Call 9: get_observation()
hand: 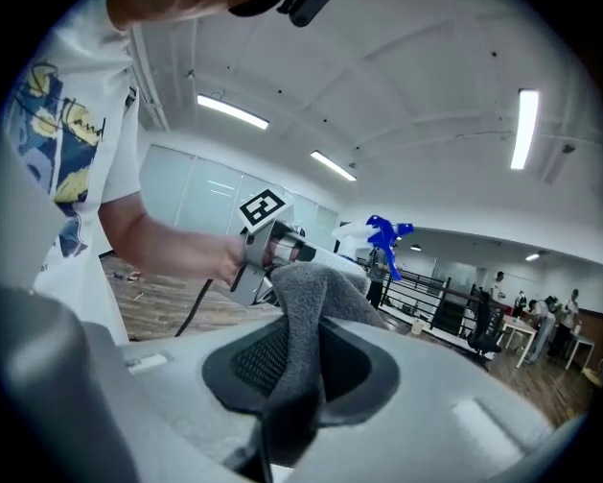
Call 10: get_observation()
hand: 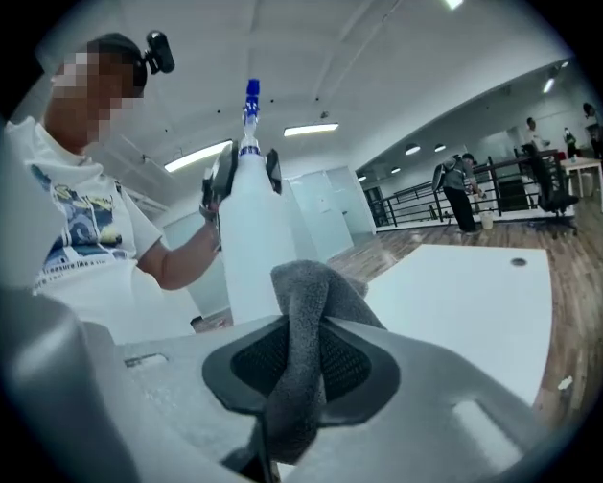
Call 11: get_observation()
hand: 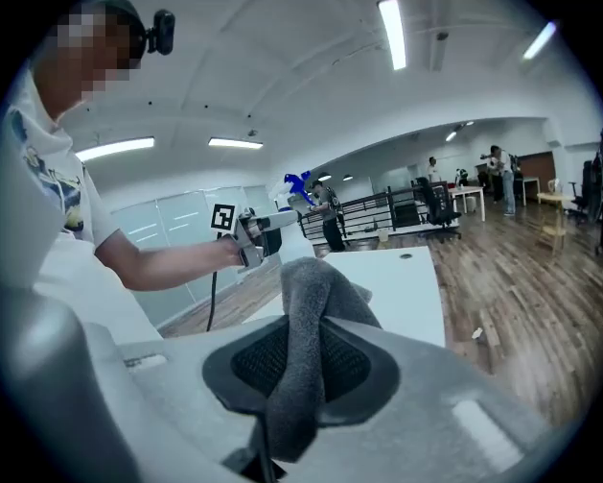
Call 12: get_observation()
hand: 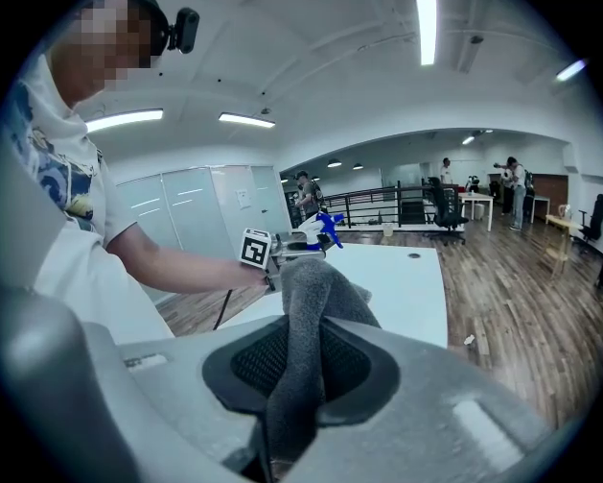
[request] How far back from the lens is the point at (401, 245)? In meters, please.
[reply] around 2.28 m
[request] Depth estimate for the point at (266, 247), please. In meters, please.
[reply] around 0.29 m
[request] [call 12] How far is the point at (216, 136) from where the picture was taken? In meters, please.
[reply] around 2.67 m
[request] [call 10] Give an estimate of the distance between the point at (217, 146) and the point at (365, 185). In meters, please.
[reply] around 4.59 m
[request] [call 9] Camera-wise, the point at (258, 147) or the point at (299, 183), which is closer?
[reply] the point at (258, 147)
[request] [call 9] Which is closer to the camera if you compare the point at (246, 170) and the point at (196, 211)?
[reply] the point at (196, 211)
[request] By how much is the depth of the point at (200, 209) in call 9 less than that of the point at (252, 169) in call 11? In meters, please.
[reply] 1.42 m
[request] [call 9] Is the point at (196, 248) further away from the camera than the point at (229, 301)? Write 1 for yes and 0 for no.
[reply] 0
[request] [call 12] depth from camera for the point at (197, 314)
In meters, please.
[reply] around 1.59 m
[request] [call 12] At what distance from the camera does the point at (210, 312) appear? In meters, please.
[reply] around 1.61 m
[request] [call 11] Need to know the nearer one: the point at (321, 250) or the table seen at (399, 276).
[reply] the table seen at (399, 276)
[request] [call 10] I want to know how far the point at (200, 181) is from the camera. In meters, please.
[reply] around 2.79 m
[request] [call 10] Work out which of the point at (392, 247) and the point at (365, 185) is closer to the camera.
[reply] the point at (392, 247)
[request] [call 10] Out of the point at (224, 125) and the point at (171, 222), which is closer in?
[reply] the point at (224, 125)
